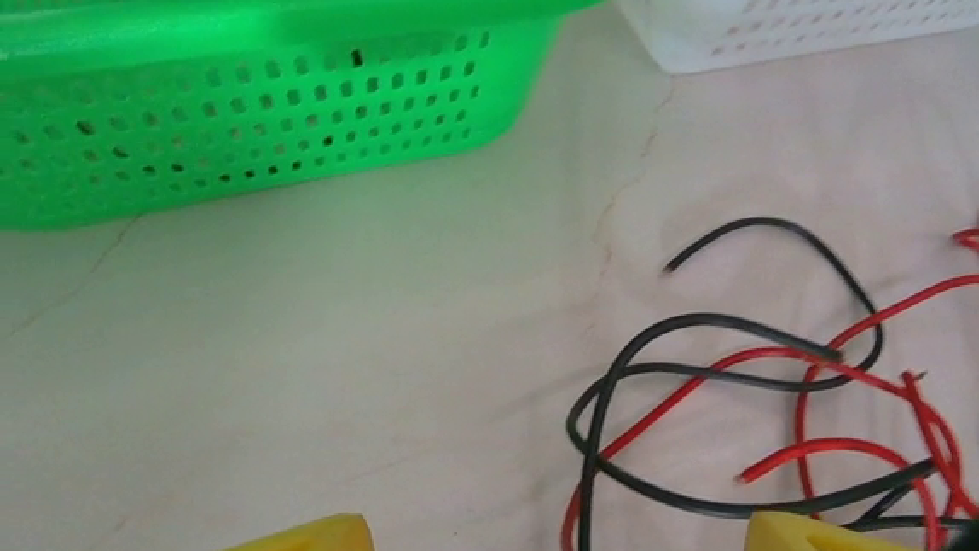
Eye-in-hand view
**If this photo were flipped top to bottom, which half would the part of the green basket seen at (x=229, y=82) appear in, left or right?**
Left

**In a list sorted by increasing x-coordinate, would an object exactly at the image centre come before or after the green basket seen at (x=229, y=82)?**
After

